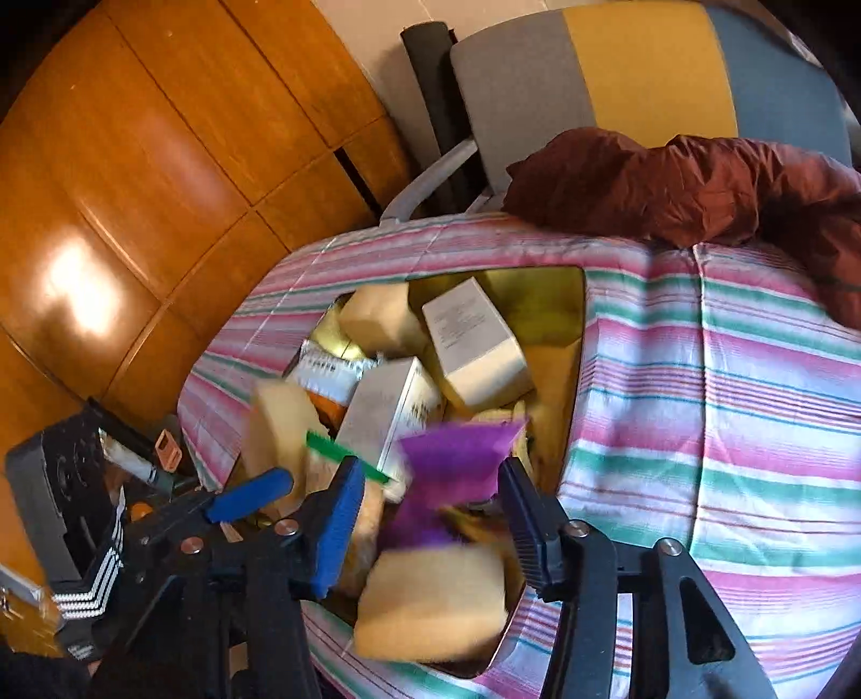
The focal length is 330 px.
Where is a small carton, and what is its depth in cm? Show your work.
Location: (482, 360)
Opposite edges: (442, 368), (510, 329)
Span in the image = sqrt((510 - 442)**2 + (368 - 329)**2) = 78 px
Actual span ~ 4.8 cm
Depth = focal length * actual span / span in the image = 330 * 4.8 / 78 = 20.3 cm
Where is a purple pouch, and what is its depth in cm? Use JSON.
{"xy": [456, 459], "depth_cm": 14.3}
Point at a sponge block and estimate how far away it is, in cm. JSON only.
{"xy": [429, 605], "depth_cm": 11.5}
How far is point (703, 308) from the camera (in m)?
0.195
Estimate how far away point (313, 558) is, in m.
0.069
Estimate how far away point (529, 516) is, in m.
0.085
